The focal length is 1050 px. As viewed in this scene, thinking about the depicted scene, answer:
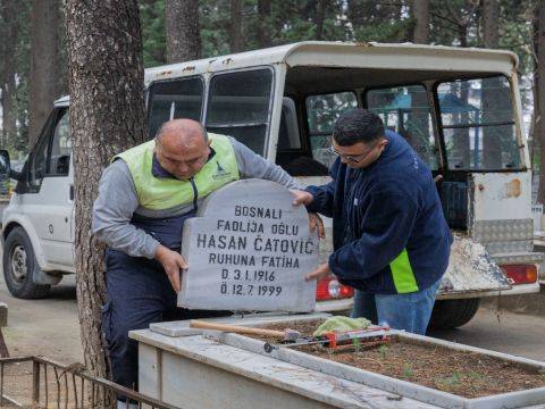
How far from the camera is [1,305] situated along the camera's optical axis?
9802 mm

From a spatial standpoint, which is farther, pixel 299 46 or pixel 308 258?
pixel 299 46

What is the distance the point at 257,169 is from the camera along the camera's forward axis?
507 cm

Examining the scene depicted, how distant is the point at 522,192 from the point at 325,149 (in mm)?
1961

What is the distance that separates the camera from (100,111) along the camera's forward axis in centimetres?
550

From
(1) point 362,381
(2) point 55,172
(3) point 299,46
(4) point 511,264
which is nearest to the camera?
(1) point 362,381

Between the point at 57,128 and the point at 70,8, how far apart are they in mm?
5444

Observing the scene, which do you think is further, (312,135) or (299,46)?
(312,135)

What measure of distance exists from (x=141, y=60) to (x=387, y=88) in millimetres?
4432

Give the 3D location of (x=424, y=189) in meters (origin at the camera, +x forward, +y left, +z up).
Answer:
(4.78, -0.69, 0.07)

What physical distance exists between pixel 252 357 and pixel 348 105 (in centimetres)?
634

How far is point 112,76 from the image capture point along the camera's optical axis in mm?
5504

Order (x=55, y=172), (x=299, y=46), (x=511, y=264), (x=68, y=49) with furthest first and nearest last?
(x=55, y=172) > (x=511, y=264) > (x=299, y=46) > (x=68, y=49)

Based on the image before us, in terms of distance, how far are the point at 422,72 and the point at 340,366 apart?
5.75 metres

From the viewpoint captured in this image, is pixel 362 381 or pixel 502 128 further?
pixel 502 128

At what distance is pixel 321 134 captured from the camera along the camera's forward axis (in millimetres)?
10152

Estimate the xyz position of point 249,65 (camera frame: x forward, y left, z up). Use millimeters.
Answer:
(8037, 178, 1065)

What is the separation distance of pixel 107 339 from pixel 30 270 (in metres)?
6.98

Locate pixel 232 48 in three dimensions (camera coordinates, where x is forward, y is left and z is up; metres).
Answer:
(24.59, 0.94, 3.66)

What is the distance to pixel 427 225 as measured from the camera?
484 cm

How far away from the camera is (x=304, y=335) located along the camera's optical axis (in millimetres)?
4362

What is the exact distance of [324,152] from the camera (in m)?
10.1

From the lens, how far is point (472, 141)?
958 centimetres
